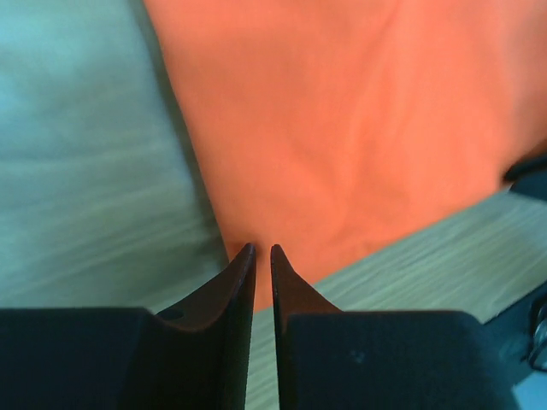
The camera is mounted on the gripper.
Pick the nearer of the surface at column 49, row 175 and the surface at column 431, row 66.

Of the surface at column 49, row 175 and the surface at column 431, row 66, the shallower in depth is the surface at column 49, row 175.

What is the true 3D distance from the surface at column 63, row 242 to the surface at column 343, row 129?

A straight line from the surface at column 63, row 242 to the surface at column 343, row 129 would be 0.132 meters long.

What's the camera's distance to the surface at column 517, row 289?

The range from the camera to the surface at column 517, row 289 is 0.326 meters.

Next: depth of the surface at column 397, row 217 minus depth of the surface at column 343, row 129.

Along the optical axis, the surface at column 397, row 217 lies beyond the surface at column 343, row 129 by 0.032 meters.

